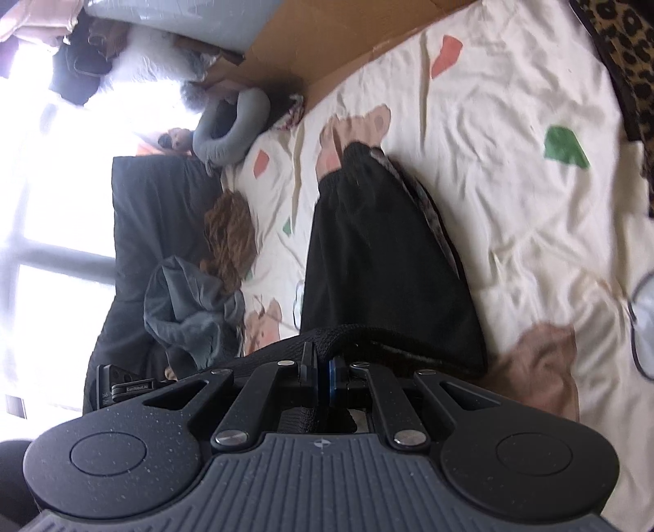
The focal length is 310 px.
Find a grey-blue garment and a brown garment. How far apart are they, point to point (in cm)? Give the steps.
Grey-blue garment: pixel (188, 312), depth ≈ 81.5 cm
Brown garment: pixel (228, 237), depth ≈ 78.4 cm
Offset in the image plane ≈ 24.7 cm
Depth offset = 81.5 − 78.4 = 3.1 cm
Straight-line distance = √(offset in the image plane² + depth offset²) = √(24.7² + 3.1²) = 24.9 cm
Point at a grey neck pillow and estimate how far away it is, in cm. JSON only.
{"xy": [232, 126], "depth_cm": 82.4}
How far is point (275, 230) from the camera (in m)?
0.701
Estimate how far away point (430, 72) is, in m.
0.349
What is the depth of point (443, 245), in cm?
29.5
